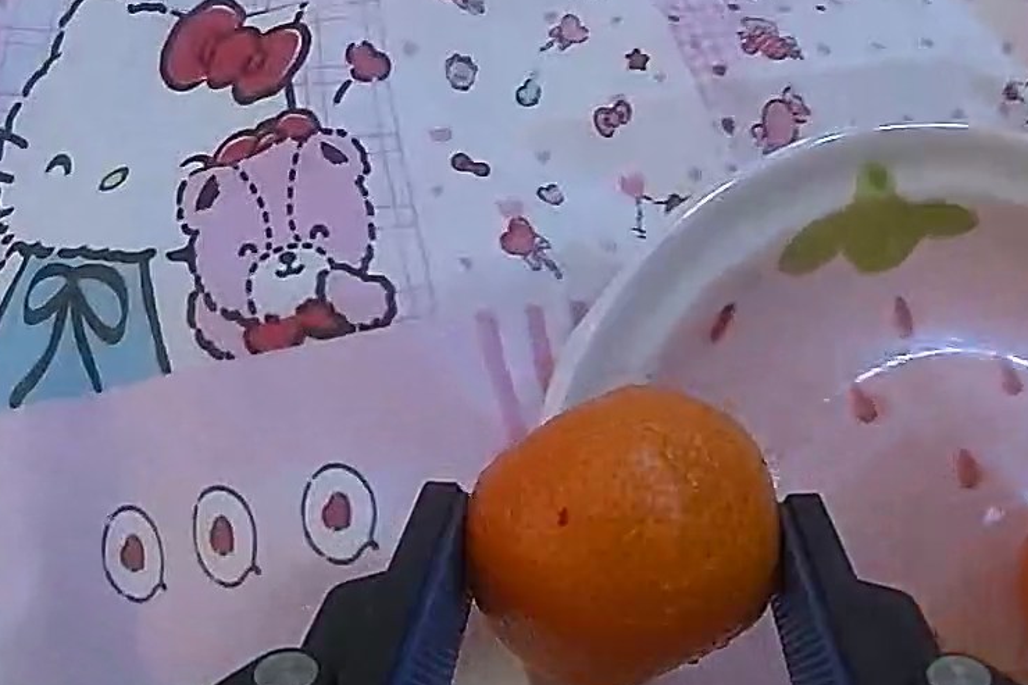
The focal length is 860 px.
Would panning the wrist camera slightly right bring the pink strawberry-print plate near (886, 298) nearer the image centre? yes
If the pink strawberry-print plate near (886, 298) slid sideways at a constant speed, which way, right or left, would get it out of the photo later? left
